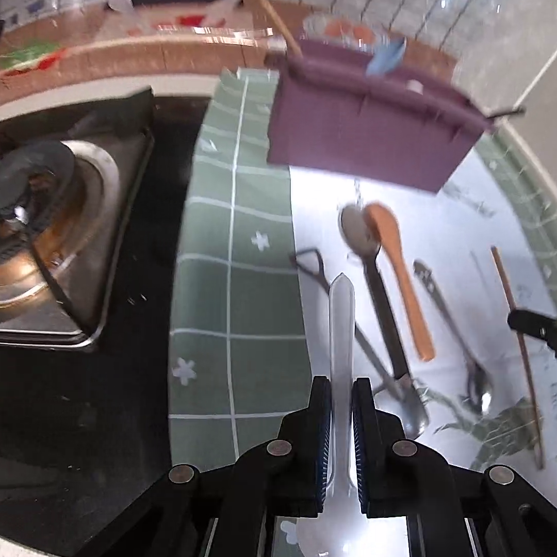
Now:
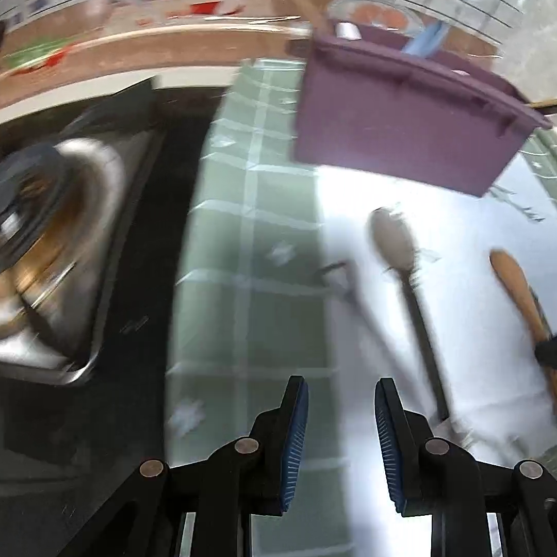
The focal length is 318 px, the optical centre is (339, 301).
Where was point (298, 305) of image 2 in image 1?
[275, 283]
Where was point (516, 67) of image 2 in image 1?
[476, 75]
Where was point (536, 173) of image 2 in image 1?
[492, 172]
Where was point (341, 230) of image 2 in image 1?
[311, 222]
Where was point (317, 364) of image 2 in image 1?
[291, 333]
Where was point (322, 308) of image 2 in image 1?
[295, 288]
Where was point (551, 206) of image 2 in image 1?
[505, 202]
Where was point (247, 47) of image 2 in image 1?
[228, 59]
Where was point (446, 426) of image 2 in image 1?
[401, 383]
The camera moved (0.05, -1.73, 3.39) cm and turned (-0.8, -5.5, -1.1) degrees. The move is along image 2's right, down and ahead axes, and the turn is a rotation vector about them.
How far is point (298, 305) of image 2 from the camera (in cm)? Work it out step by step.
In image 1: (275, 283)
Lens distortion: small
Corrected for the turn = (275, 283) rotated by (0.8, 5.5, 1.1) degrees = (307, 278)
Parallax in y = 278 − 305 = -27 px
Pixels from centre = 278 − 301 = -23 px
Depth = (focal length × move down − pixels from centre × move ahead) / parallax = (318 × (-1.73) − (-23) × 3.39) / (-27) = (-550.14 − (-77.97)) / (-27) = -472.17 / (-27) = 17.5 cm
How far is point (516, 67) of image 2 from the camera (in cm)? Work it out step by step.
In image 1: (476, 75)
Lens distortion: too large to triangulate
Estimated depth ≈ 30.3 cm
